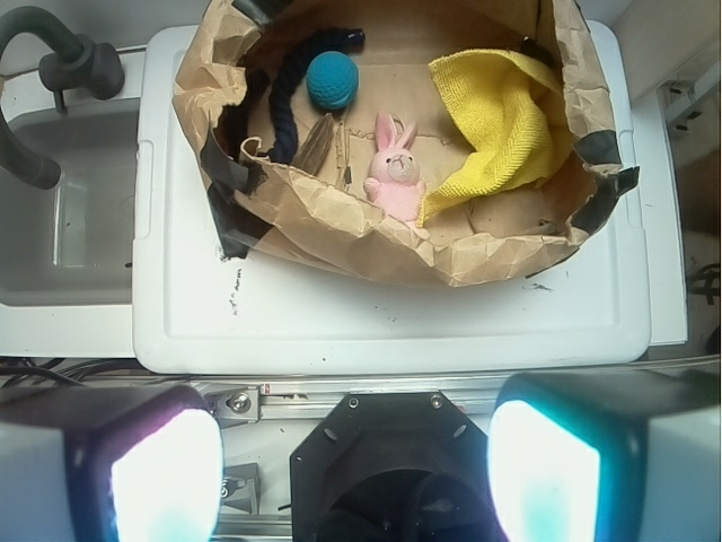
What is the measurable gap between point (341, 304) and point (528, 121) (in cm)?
17.9

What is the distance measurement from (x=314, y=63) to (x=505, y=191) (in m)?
0.172

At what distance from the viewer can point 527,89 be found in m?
0.243

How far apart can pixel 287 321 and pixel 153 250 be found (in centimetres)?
11.8

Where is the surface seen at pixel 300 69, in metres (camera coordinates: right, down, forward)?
(-0.034, -0.164, 0.290)

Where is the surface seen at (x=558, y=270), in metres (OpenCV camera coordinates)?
(0.163, -0.004, 0.275)

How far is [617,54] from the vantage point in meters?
0.285

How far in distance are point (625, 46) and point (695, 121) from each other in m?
0.086

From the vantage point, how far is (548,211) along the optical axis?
10.81 inches

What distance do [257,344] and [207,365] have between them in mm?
42

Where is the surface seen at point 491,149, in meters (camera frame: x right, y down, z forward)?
(0.110, -0.094, 0.273)

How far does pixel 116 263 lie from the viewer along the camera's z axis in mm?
294

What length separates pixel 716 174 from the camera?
10.82 inches

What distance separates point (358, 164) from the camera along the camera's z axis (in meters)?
0.296

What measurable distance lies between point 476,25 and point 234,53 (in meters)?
0.203

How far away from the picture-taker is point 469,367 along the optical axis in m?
0.272

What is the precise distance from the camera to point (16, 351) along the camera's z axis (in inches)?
11.34

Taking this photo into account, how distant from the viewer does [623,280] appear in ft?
0.893
